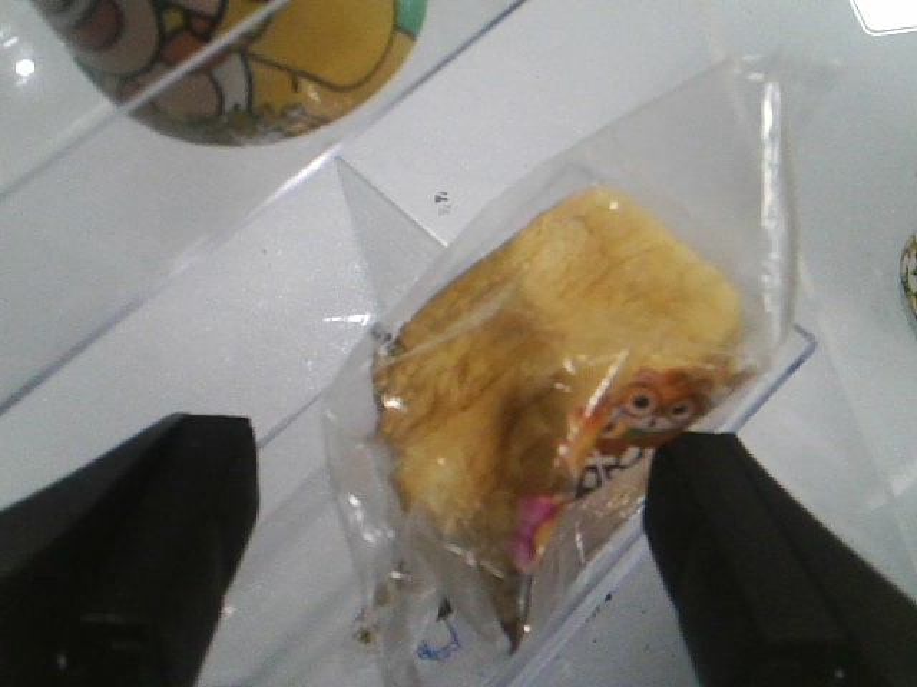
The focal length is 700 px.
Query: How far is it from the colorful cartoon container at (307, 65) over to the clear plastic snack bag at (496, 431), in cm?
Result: Approx. 7 cm
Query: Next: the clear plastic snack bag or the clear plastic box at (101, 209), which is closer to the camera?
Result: The clear plastic snack bag
